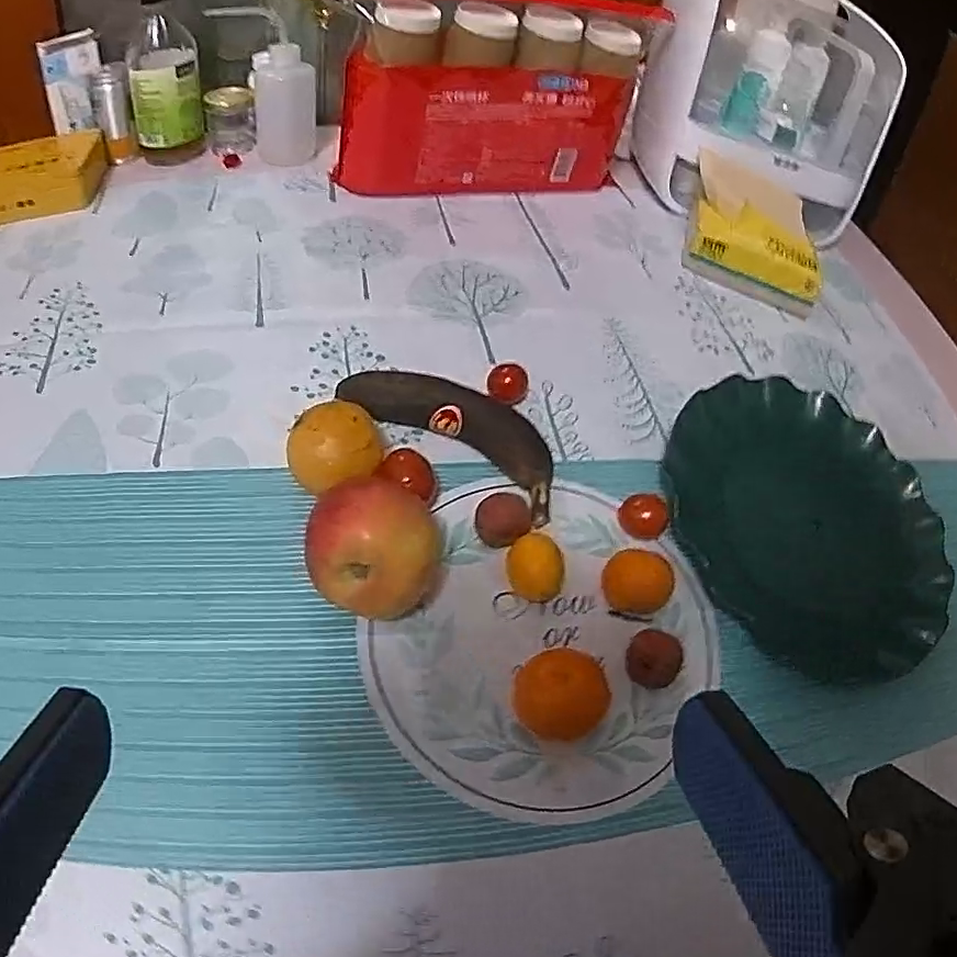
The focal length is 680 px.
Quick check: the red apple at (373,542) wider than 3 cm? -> Yes
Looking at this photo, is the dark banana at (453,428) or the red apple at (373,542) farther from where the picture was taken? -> It's the dark banana.
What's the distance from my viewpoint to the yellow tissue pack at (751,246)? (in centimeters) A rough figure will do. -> 52 cm.
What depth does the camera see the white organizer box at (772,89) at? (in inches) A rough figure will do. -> Depth: 21 in.
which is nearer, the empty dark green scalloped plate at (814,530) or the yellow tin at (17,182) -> The empty dark green scalloped plate is the nearer one.
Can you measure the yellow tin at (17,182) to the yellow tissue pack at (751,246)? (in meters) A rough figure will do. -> Roughly 0.70 m.
